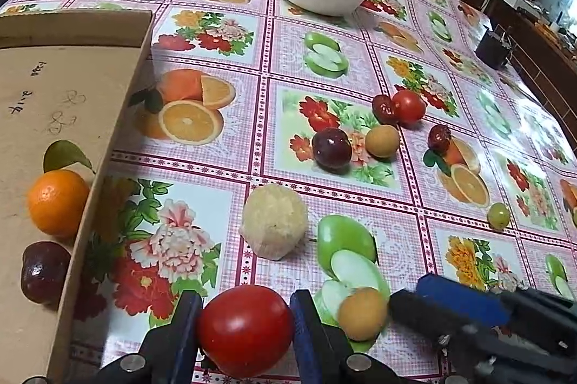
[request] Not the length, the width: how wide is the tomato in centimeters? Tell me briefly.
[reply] The real-world width of the tomato is close to 3.2 centimeters.
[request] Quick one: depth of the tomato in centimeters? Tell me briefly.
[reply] The camera is separated from the tomato by 10.0 centimeters.
